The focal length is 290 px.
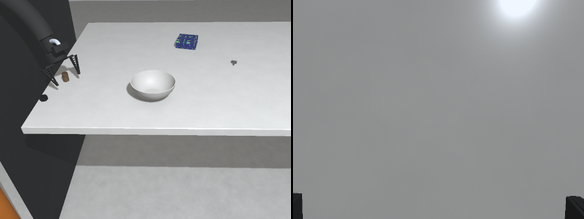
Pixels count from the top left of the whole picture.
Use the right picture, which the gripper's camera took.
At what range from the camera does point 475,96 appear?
157mm

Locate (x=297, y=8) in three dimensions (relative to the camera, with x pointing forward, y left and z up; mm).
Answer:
(173, 87, 62)

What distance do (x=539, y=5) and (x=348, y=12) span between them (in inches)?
4.63

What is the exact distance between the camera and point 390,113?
155 mm

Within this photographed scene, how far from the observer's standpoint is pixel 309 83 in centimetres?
16.0

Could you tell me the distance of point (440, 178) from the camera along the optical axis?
0.479 feet

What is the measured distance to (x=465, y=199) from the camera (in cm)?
14.3

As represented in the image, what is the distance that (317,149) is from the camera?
150mm

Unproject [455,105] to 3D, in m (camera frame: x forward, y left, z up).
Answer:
(0.156, -0.009, 0.002)

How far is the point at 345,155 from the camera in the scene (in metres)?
0.149

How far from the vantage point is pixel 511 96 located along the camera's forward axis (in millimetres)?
157

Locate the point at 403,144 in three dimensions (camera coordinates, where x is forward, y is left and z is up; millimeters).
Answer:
(150, 18, -17)

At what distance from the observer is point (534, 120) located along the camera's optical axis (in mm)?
153
